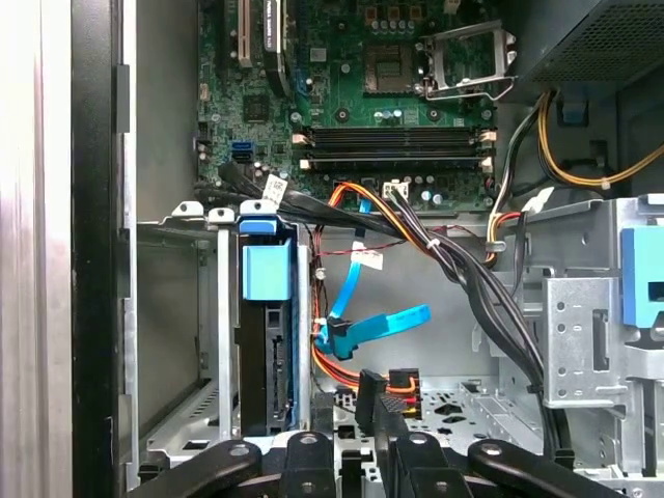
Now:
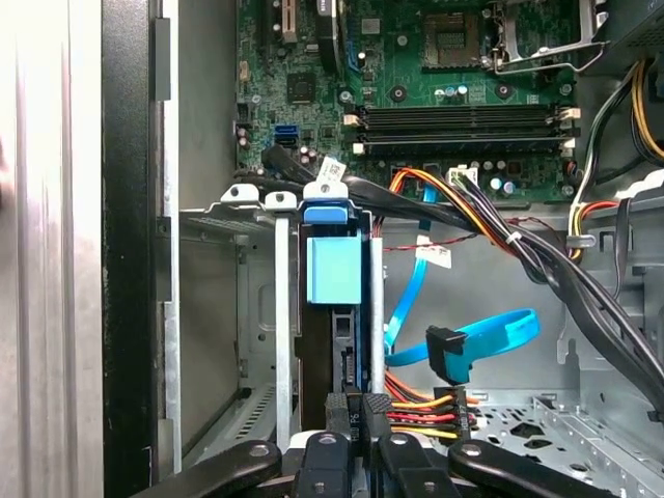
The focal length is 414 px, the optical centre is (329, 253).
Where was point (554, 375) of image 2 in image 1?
[480, 363]
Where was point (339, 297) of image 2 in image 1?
[269, 294]
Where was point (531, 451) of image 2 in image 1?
[448, 425]
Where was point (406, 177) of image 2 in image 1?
[345, 190]
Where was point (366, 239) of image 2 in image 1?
[294, 246]
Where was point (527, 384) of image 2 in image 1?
[458, 371]
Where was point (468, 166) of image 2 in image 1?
[401, 181]
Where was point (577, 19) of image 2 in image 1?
[493, 55]
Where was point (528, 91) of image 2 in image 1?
[455, 115]
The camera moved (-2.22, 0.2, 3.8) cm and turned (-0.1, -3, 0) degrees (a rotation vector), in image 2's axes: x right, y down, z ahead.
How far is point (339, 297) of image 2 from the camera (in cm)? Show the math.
In image 1: (269, 294)
Lens distortion: small
Without the rotation = (269, 294) rotated by (0.1, 3, 0) degrees = (291, 293)
Shift in x = 291 - 339 = -48 px
Pixels from centre = 291 - 329 = -38 px
Depth = (focal length × move right - pixels from centre × move ahead) / shift = (414 × (-2.22) - (-38) × 3.8) / (-48) = (-919.08 - (-144.4)) / (-48) = -774.68 / (-48) = 16.1 cm
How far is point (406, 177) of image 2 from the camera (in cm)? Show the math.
In image 1: (345, 190)
Lens distortion: small
Without the rotation = (345, 190) rotated by (0.1, 3, 0) degrees = (367, 189)
Shift in x = 367 - 406 = -39 px
Pixels from centre = 367 - 329 = 38 px
Depth = (focal length × move right - pixels from centre × move ahead) / shift = (414 × (-2.22) - 38 × 3.8) / (-39) = (-919.08 - 144.4) / (-39) = -1063.48 / (-39) = 27.3 cm
